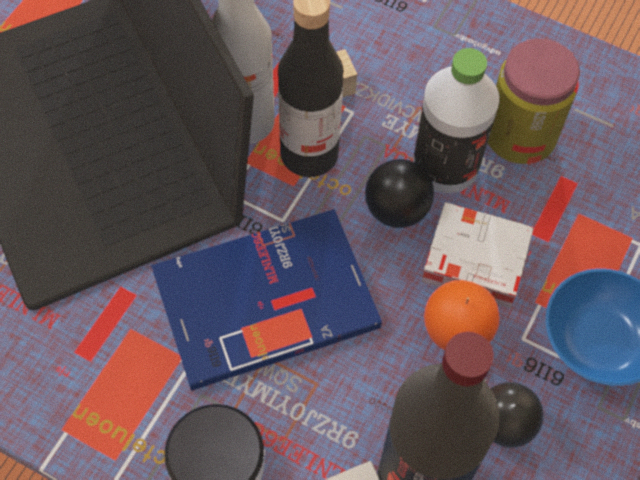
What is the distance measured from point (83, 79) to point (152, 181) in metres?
0.147

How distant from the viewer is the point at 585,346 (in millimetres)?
976

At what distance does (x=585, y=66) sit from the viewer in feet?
3.709

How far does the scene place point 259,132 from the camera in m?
1.065

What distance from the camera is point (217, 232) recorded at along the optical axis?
3.353ft

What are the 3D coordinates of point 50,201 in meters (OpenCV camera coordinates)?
(-0.263, -0.038, 1.028)

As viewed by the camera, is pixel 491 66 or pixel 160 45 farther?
pixel 491 66

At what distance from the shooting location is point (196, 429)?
0.900 metres

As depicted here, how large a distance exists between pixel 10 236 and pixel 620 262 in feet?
1.932

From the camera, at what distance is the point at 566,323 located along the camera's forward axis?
98.4cm

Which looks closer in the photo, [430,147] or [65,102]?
[430,147]

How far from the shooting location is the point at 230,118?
0.911 meters

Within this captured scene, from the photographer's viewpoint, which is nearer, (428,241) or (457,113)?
(457,113)

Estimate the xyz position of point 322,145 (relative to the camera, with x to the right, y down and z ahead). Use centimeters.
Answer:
(0.2, -9.1, 101.2)

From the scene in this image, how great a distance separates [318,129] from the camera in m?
0.985

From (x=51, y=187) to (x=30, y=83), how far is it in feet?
0.427

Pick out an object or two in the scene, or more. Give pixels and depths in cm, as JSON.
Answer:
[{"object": "jar", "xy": [533, 100], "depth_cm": 97.5}, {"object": "laptop", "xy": [116, 141], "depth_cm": 106.0}]

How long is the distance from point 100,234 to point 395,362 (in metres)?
0.307
